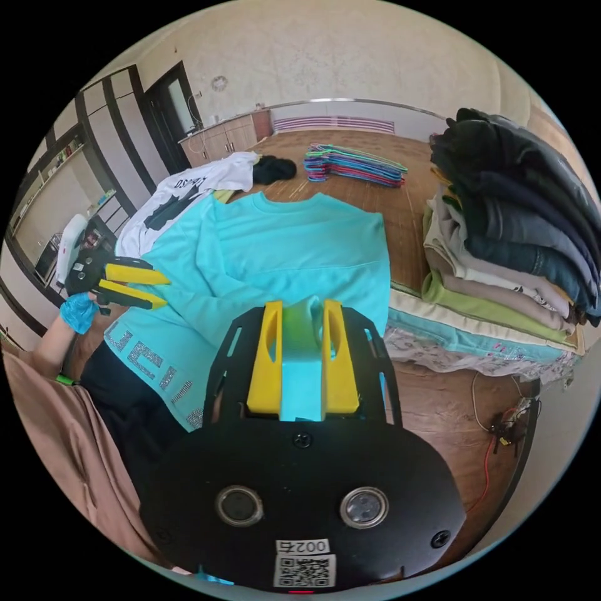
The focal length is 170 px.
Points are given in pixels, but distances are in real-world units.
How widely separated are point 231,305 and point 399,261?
36.4 centimetres

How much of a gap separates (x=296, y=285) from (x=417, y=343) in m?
0.339

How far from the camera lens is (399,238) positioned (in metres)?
0.393

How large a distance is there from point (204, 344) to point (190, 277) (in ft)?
0.554

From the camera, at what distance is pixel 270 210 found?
1.553ft

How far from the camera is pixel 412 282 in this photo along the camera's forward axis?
1.077 ft

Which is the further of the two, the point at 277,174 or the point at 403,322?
the point at 277,174

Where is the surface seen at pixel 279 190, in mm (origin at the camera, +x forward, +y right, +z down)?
(574, -85, -420)

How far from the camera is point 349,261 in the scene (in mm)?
338

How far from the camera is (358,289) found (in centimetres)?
29.9

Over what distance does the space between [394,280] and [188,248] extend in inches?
20.15

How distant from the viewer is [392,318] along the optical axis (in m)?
0.331

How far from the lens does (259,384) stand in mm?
66

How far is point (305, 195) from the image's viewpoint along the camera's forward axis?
0.532m

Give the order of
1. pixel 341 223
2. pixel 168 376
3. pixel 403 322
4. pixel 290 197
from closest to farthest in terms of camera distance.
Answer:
1. pixel 168 376
2. pixel 403 322
3. pixel 341 223
4. pixel 290 197

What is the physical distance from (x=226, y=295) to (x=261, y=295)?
0.074 metres

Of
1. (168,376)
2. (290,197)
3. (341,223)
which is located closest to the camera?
(168,376)

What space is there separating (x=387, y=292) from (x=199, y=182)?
915 mm

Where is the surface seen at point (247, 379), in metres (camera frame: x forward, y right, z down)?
(0.067, -0.023, 0.032)

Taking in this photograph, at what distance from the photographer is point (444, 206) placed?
0.279 m

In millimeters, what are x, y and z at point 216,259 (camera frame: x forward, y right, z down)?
(373, -201, -101)

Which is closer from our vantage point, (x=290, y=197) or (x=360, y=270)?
(x=360, y=270)

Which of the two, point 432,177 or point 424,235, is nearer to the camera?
point 424,235
